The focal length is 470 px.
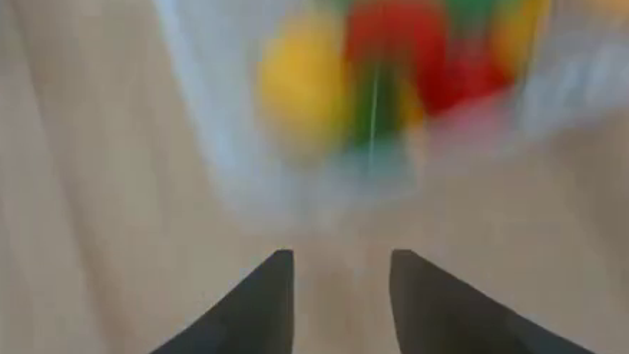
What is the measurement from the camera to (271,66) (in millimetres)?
201

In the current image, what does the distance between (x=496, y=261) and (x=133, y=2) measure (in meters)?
0.25

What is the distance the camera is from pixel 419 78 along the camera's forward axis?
19.1cm

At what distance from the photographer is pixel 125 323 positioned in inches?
9.87

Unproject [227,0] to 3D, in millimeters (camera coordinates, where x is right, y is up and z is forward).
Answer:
(-49, 99, 261)

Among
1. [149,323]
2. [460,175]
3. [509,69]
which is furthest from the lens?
[149,323]

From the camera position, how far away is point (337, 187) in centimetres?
22.8

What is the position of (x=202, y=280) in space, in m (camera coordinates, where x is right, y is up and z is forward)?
(-0.059, -0.054, 0.241)

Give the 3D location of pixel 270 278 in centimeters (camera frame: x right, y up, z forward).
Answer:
(-0.8, -1.9, 8.6)

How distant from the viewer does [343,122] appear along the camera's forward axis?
19.7 cm

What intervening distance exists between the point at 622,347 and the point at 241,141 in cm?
19.4

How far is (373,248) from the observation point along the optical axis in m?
0.22

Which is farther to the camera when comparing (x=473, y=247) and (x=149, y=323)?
(x=149, y=323)

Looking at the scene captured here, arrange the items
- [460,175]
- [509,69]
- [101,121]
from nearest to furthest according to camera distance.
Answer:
1. [509,69]
2. [460,175]
3. [101,121]

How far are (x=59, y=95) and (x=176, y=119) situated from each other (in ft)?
0.29

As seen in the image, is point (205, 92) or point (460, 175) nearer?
point (460, 175)

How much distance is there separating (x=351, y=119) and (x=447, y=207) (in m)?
0.06

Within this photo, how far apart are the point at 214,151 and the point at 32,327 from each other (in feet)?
0.51

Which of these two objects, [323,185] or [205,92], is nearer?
[323,185]

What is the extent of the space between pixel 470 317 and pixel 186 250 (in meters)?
0.20

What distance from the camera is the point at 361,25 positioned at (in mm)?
190

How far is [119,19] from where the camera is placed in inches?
11.09

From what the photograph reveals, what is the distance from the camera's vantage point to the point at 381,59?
19.0 cm
